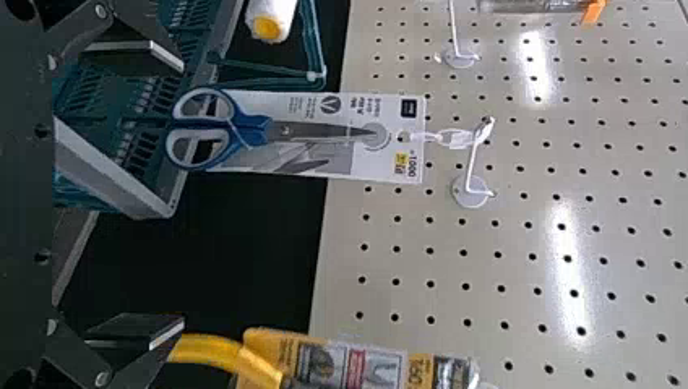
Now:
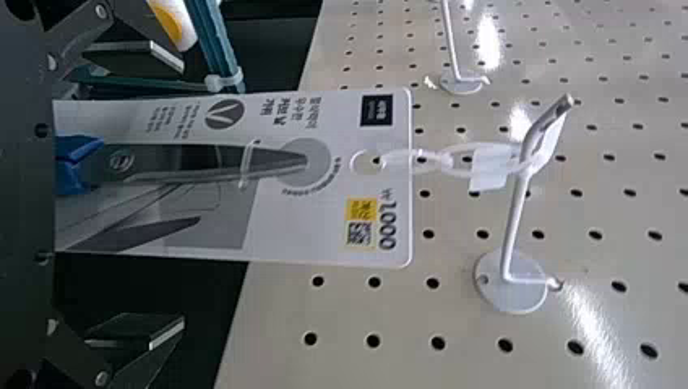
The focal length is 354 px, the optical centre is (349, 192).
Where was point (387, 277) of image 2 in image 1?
[404, 188]
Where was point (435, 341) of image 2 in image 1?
[428, 219]
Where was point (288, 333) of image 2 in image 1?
[353, 213]
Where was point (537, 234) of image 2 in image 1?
[489, 166]
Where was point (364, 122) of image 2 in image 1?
[402, 114]
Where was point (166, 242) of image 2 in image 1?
[316, 170]
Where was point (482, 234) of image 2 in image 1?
[459, 166]
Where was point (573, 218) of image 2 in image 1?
[510, 158]
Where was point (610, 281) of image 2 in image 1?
[520, 192]
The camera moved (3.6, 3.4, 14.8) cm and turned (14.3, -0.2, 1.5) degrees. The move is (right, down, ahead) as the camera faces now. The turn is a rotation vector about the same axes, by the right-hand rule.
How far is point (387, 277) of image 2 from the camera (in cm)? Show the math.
Same point in image 1: (404, 188)
Lens distortion: small
Without the rotation = (404, 188) rotated by (-14.3, 0.2, -1.5) degrees = (408, 276)
Disparity in x = 408 - 387 = 21 px
Pixels from centre = 408 - 349 = 59 px
Depth = (focal length * move right - pixels from centre * move ahead) / disparity = (354 * 3.6 - 59 * 14.8) / 21 = (1274.4 - 873.2) / 21 = 401.2 / 21 = 19.1 cm
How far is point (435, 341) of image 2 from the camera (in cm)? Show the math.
Same point in image 1: (428, 219)
Lens distortion: small
Without the rotation = (428, 219) rotated by (-14.3, 0.2, -1.5) degrees = (435, 309)
Disparity in y = 309 - 341 = -32 px
Pixels from centre = 309 - 192 = 117 px
Depth = (focal length * move down - pixels from centre * move ahead) / disparity = (354 * 3.4 - 117 * 14.8) / (-32) = (1203.6 - 1731.6) / (-32) = -528 / (-32) = 16.5 cm
